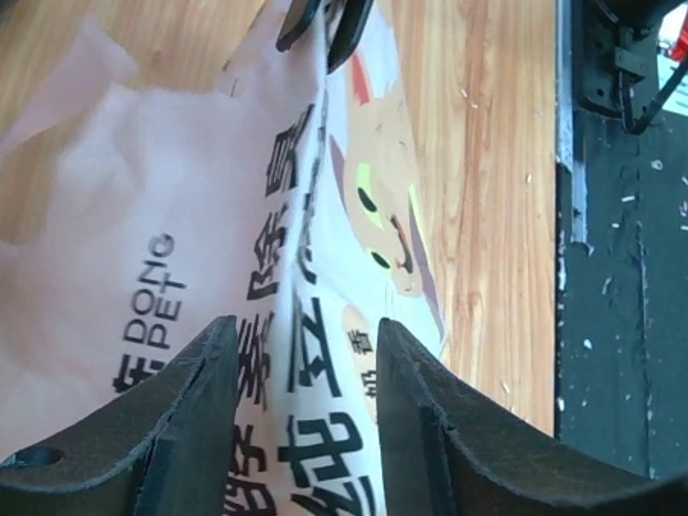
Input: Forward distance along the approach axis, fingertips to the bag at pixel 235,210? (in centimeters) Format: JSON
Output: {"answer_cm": 5.5}
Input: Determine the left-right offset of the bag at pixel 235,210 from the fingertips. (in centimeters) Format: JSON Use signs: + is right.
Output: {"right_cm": -2.2}
